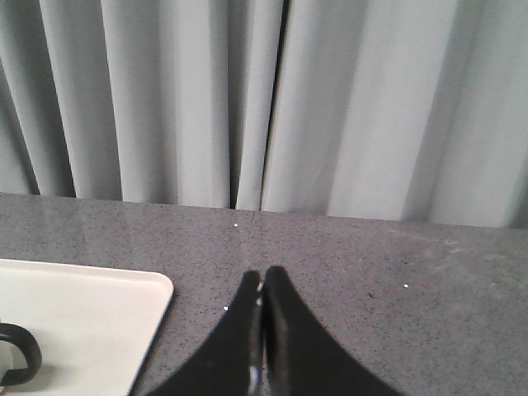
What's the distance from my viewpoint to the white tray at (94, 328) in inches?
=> 18
